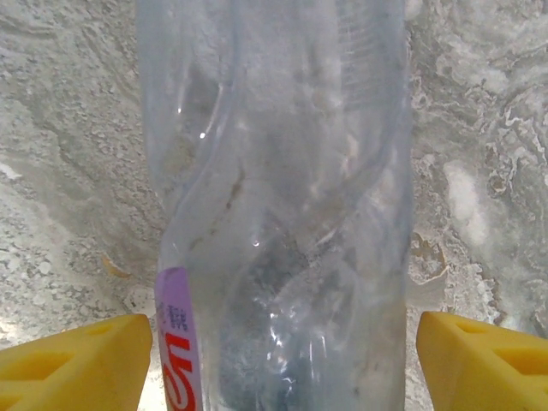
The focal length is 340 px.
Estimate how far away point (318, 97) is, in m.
0.104
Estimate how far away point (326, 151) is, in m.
0.107
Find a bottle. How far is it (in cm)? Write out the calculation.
Position in the image: (276, 122)
Endpoints: (163, 205), (411, 205)
Span in the image = 411 - 163 = 248 px
Physical span ≈ 8.2 cm
Depth = focal length · physical span / span in the image = 340 · 8.2 / 248 = 11.2 cm
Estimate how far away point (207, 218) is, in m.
0.102
